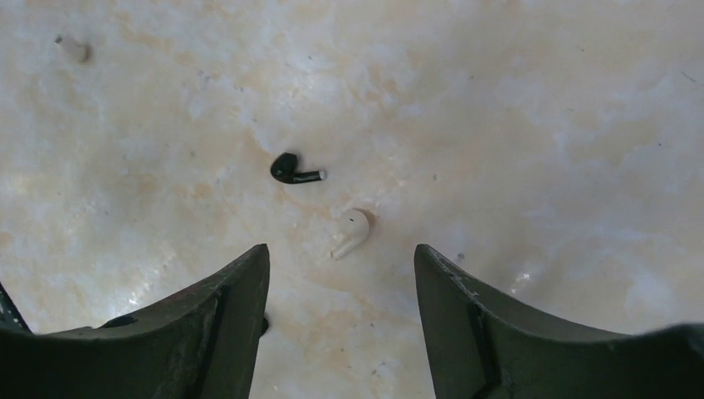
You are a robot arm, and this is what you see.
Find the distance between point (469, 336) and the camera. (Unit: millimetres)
82
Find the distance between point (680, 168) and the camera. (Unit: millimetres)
158
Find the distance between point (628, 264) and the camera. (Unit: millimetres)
166
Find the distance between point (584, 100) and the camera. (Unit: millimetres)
169
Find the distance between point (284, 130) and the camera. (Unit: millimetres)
219
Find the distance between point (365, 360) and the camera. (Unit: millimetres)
207
